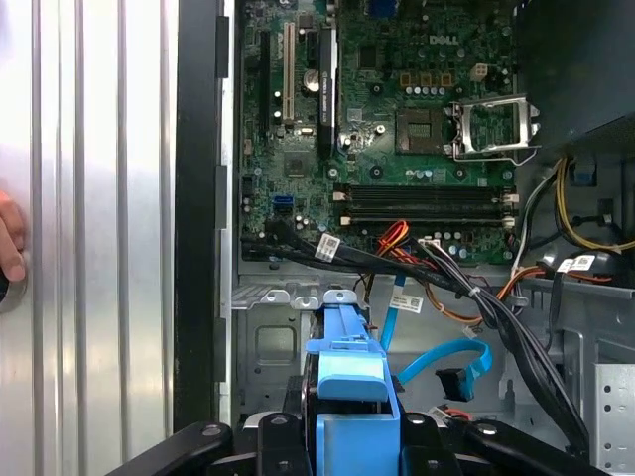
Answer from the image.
Say the depth of point <489, 232>. (Unit: centimetres)
35.0 cm

Find the distance between point <406, 202> and the camera. (Unit: centimetres)
34.1 cm

Figure out whether point <339, 259> or point <138, 147> is nearer the camera.
point <339, 259>

Depth reading at point <77, 89> in centimetres?
36.3 cm

Judge whether point <298, 344> lies more than 79 cm away from the camera. Return a boolean.
false

how far point <77, 89> from point <527, 168>
(Unit: centimetres)
42.3 cm

what depth is point <527, 168> at
(Unit: centimetres)
36.1 cm

